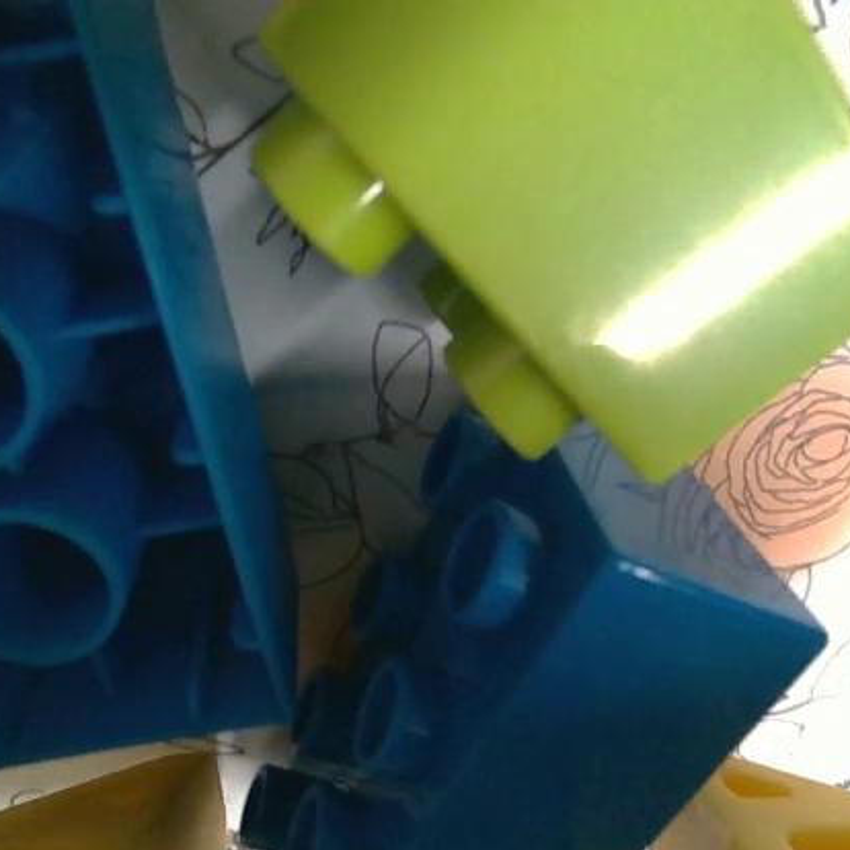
Turning the camera which way, left or right, would fail to move the blue brick located at (580, 699) toward the centre of the frame?
left
If a pan meant to centre the glossy lime green brick located at (621, 206) went the right way but far too far, which edge of the view would the glossy lime green brick located at (621, 206) drift toward, right or left?
left
Ranked by vertical place in the image, with rank 1 nearest the top edge, which of the blue brick located at (580, 699) or the glossy lime green brick located at (621, 206) has the higher-numbered rank?
the blue brick
Which way should the wrist camera pan, left or right, to bring the blue brick located at (580, 699) to the middle of the image?
right
